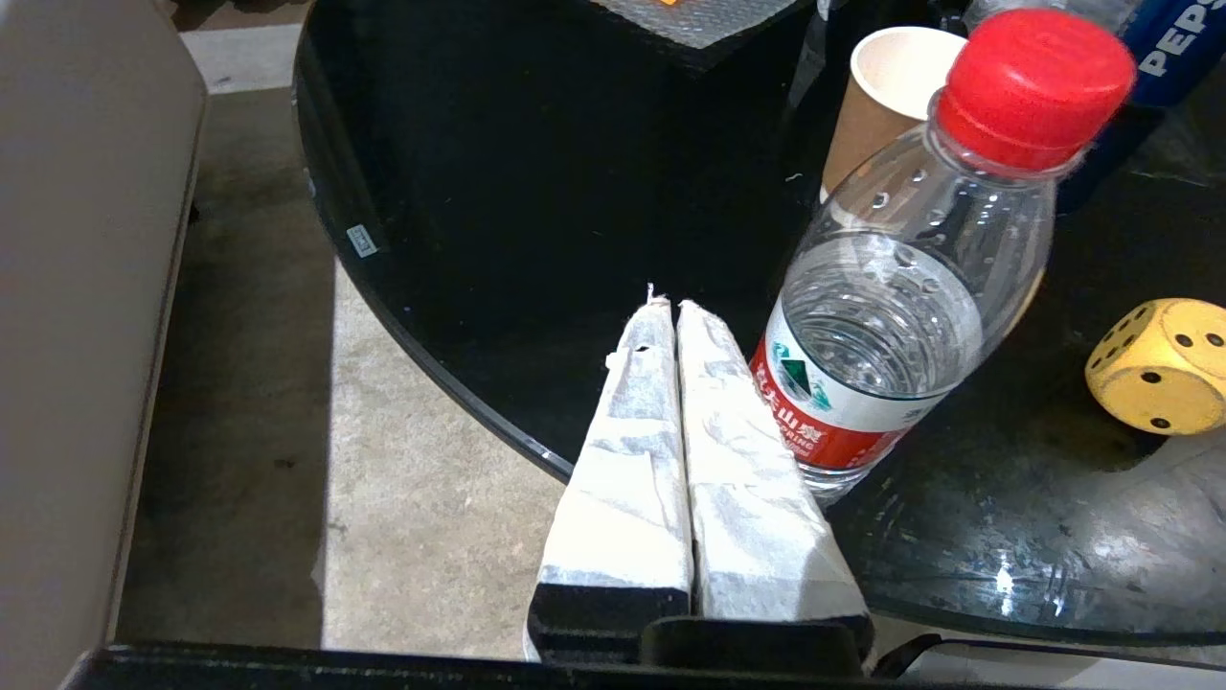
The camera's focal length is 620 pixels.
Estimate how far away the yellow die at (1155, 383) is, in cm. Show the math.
Physical size ~ 6.7 cm
Edge pixels: (1155, 299), (1155, 433)
Apparent size = 433 - 299 = 134 px
Depth = focal length * physical size / apparent size = 620 * 6.7 / 134 = 31.0 cm
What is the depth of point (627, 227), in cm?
38.3
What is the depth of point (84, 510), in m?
0.50
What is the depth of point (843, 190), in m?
0.18
